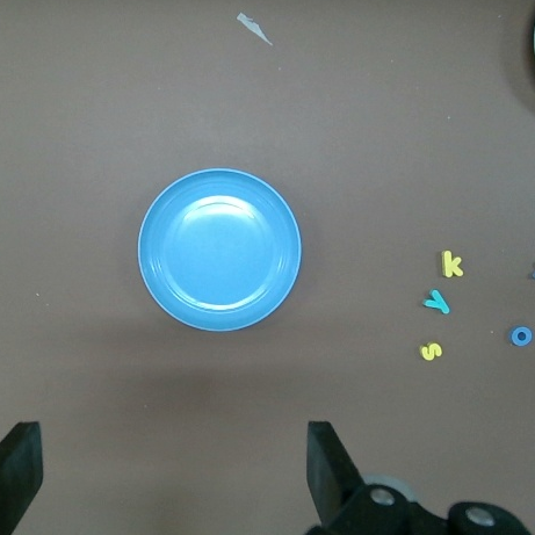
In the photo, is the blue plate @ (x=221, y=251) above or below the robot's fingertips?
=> Above.
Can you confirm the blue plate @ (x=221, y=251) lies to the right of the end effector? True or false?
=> True.
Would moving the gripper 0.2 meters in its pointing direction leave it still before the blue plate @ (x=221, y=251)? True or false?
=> True.
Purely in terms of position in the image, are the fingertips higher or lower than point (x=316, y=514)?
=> Higher.
